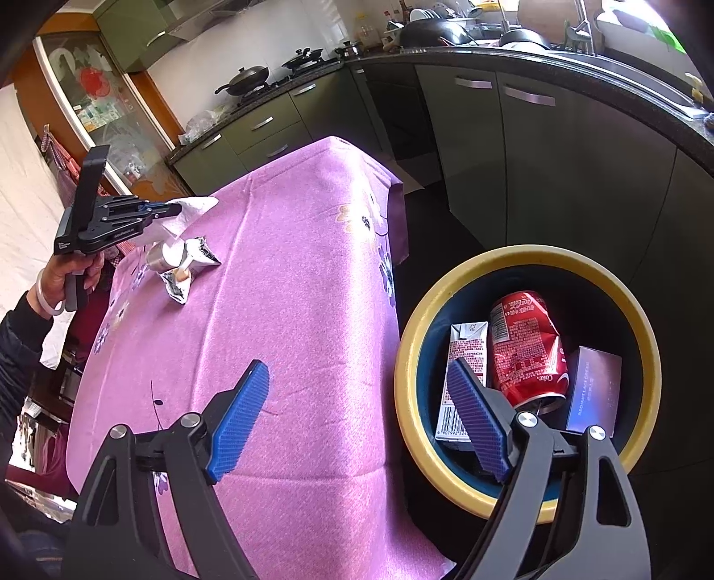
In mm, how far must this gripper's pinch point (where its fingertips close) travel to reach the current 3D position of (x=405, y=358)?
79

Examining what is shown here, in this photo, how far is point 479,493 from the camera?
12.6 centimetres

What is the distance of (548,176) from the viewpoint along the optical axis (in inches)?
16.32

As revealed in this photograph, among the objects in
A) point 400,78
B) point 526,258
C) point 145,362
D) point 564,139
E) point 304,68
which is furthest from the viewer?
point 304,68

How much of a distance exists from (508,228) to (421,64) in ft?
1.839

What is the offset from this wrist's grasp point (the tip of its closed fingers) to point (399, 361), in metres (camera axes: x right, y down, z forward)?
(0.032, 0.013, 0.070)

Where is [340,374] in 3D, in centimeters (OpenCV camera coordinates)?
(-0.9, 4.8, 16.2)

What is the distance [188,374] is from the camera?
212 millimetres

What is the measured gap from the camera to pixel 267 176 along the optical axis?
370mm

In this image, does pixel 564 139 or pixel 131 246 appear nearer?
pixel 564 139

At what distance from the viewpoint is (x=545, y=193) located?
452 millimetres

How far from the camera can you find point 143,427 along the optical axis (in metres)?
0.192

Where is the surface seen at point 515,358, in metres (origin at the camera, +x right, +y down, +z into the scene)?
(0.135, 0.054, 0.198)

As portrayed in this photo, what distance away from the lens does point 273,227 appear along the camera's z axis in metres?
0.300

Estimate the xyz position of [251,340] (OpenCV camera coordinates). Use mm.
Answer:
(-82, 36, 207)

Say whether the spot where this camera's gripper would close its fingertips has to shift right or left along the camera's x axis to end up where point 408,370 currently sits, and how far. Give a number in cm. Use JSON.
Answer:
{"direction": "right", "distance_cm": 3.9}

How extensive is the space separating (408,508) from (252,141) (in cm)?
179.5

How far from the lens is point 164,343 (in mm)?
254

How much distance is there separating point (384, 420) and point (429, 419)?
0.162 ft

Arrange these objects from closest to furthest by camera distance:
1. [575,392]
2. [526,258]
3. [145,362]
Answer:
[575,392] → [526,258] → [145,362]

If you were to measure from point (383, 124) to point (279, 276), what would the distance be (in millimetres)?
1436

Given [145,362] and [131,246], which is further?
[131,246]

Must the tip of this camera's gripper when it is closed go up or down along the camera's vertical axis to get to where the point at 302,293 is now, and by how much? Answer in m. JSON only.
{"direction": "up", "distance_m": 0.038}

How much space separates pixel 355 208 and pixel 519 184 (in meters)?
0.507

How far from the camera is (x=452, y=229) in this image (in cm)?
110.1

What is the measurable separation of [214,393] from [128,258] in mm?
528

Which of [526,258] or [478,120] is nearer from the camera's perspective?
[526,258]
